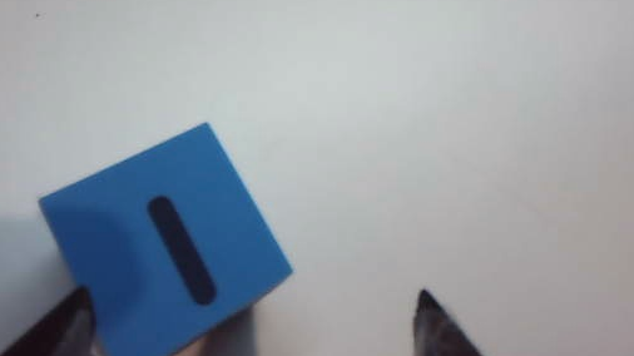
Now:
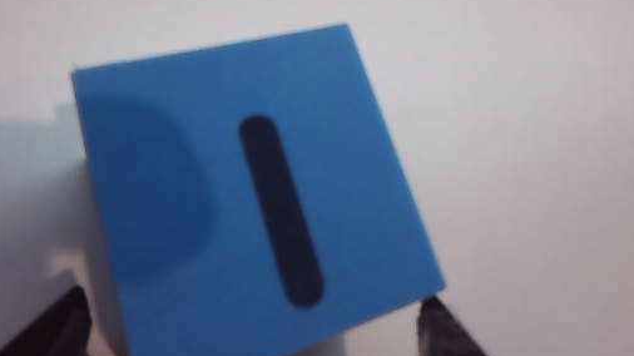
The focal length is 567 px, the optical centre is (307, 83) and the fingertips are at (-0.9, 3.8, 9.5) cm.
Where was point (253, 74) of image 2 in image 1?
[150, 172]
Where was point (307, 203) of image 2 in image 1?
[198, 244]
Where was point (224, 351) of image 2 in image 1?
[161, 340]
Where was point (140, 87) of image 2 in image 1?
[82, 198]
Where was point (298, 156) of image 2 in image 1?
[188, 216]
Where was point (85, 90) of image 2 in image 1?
[49, 209]
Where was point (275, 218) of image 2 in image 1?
[180, 257]
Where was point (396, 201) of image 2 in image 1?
[255, 228]
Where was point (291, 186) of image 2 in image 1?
[186, 235]
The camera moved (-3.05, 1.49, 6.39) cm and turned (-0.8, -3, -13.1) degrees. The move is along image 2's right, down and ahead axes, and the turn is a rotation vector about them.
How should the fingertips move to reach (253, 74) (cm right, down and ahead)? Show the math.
Same point in image 1: (150, 172)
Lens distortion: small
Corrected for the turn = (150, 172) rotated by (0.8, 3, 13.1) degrees = (167, 129)
Shift in x = 167 − 253 = -86 px
Pixels from centre = 167 − 307 = -140 px
Depth = (focal length × move right − pixels from centre × move ahead) / shift = (567 × (-3.05) − (-140) × 6.39) / (-86) = (-1729.35 − (-894.6)) / (-86) = -834.75 / (-86) = 9.7 cm
Right of the camera = (x − centre x) × depth / focal length = (253 − 307) × 9.7 / 567 = -0.9 cm
Down from the camera = (y − centre y) × depth / focal length = (74 − 83) × 9.7 / 567 = -0.2 cm
Offset = (right, down, depth) − fingertips = (-0.9, -0.2, 9.7) − (-0.9, 3.8, 9.5) = (0.0, -4.0, 0.2) cm
If I closed now, would that point be between the fingertips? no
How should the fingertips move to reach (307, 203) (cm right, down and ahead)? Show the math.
Same point in image 1: (198, 244)
Lens distortion: small
Corrected for the turn = (198, 244) rotated by (0.8, 3, 13.1) degrees = (196, 209)
Shift in x = 196 − 307 = -111 px
Pixels from centre = 196 − 307 = -111 px
Depth = (focal length × move right − pixels from centre × move ahead) / shift = (567 × (-3.05) − (-111) × 6.39) / (-111) = (-1729.35 − (-709.29)) / (-111) = -1020.06 / (-111) = 9.2 cm
Right of the camera = (x − centre x) × depth / focal length = (307 − 307) × 9.2 / 567 = 0.0 cm
Down from the camera = (y − centre y) × depth / focal length = (203 − 83) × 9.2 / 567 = 1.9 cm
Offset = (right, down, depth) − fingertips = (0.0, 1.9, 9.2) − (-0.9, 3.8, 9.5) = (0.9, -1.9, -0.3) cm
If I closed now, would that point be between the fingertips? maybe
